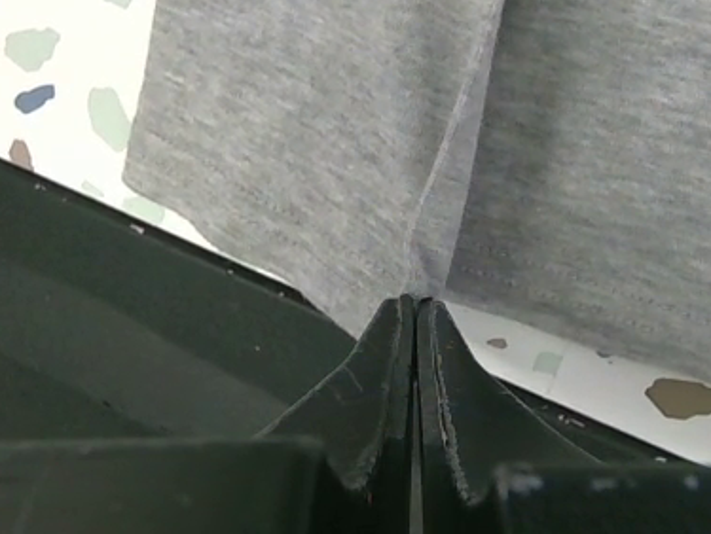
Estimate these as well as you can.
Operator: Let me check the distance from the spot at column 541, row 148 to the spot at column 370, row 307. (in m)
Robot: 0.057 metres
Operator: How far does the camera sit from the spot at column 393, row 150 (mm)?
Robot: 173 millimetres
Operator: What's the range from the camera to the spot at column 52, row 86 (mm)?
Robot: 220 millimetres
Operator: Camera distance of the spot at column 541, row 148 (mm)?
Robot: 168 millimetres
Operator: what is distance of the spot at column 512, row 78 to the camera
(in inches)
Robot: 6.5 inches
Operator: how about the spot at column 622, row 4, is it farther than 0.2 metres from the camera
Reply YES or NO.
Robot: NO
